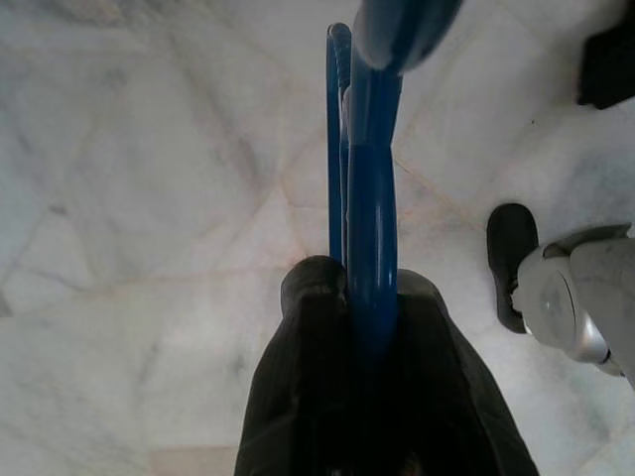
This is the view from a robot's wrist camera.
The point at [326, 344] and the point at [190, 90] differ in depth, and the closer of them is the point at [326, 344].
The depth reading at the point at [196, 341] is 69.7 centimetres.
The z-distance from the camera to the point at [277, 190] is 64.3 centimetres.
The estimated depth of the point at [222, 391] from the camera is 70.0 centimetres.
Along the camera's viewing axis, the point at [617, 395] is 61.1 centimetres out.
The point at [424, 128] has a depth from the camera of 59.6 centimetres.
